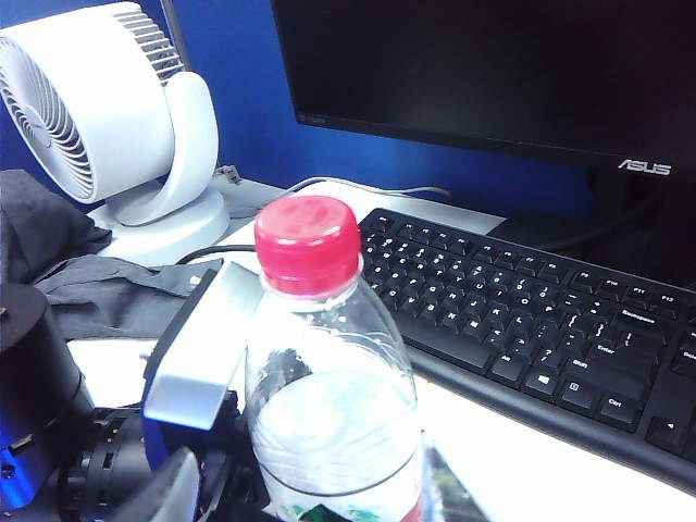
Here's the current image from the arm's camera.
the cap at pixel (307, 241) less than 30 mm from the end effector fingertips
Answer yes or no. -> no
